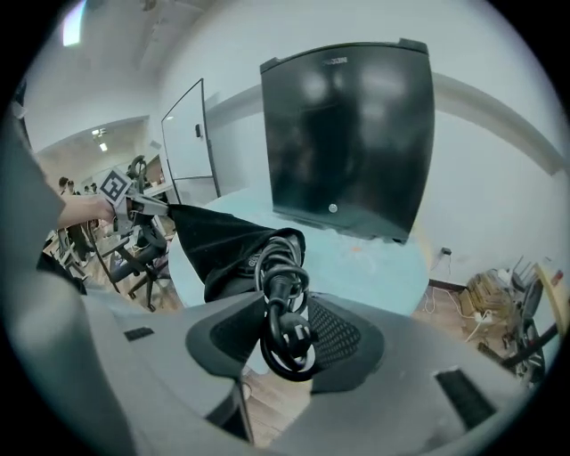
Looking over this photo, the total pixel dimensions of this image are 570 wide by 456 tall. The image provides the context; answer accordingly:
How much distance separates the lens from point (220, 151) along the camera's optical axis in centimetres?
129.8

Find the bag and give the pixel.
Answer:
[214,245]

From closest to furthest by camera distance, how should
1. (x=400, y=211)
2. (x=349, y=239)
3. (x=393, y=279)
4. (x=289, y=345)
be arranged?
(x=289, y=345)
(x=393, y=279)
(x=400, y=211)
(x=349, y=239)

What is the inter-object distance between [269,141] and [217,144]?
53.30 inches

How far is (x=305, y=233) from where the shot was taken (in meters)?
0.374

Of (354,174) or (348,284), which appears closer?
(348,284)

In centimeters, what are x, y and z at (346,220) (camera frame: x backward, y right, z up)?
(-32.8, 15.5, 1.2)

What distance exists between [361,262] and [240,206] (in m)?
0.529

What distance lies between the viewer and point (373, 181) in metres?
0.253

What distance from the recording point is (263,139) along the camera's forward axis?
3.296 ft

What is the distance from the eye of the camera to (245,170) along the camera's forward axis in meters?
1.249

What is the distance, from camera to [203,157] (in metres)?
1.014

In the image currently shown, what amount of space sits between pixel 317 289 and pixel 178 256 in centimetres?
36.3

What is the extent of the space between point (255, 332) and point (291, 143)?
36.7 cm

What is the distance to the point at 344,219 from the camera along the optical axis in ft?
1.080

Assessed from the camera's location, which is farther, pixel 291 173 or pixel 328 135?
pixel 291 173

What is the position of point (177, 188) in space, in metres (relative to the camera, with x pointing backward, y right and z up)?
(-1.797, -1.770, 0.601)

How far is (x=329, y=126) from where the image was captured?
24.3 cm
